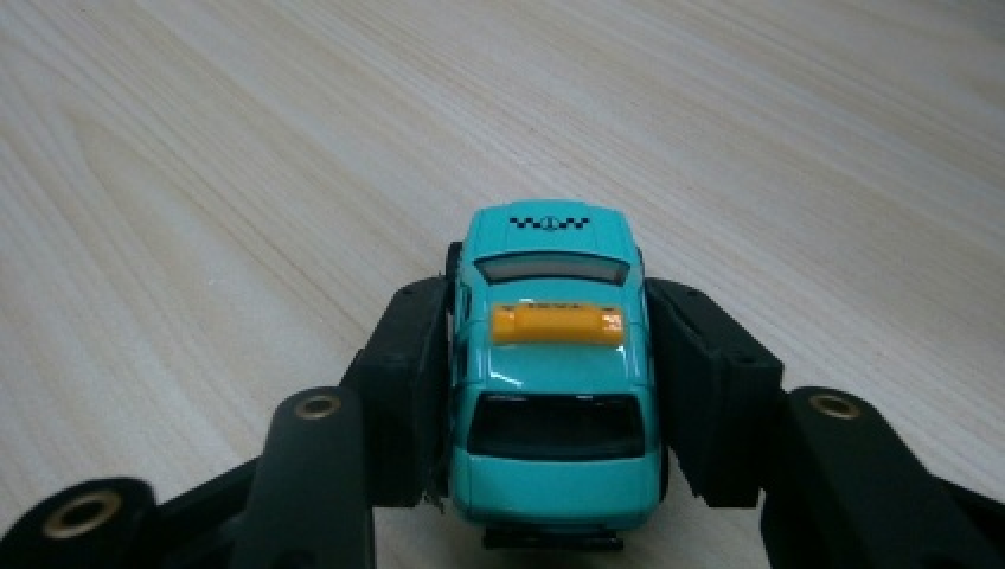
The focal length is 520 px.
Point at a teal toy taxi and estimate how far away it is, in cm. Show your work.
Location: (555, 454)
Edge pixels: (451, 376), (650, 371)
Apparent size = √((650 − 451)² + (376 − 371)²) = 199 px
Actual size ≈ 3.1 cm
Distance = focal length × actual size / apparent size = 520 × 3.1 / 199 = 8.1 cm
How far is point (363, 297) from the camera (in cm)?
12.2
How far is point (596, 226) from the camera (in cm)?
9.6
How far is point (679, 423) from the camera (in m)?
0.079
